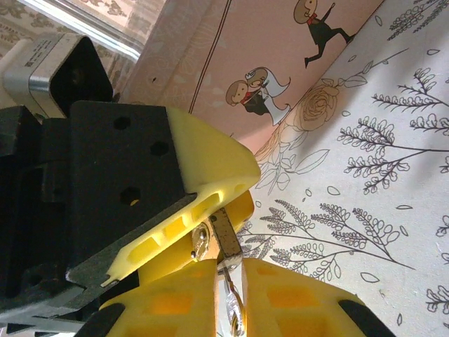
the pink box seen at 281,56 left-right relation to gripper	right
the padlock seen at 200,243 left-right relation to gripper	left
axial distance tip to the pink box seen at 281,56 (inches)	3.0
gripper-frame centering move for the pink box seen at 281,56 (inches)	1.1 right; 2.5 up
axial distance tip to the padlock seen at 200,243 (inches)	0.5
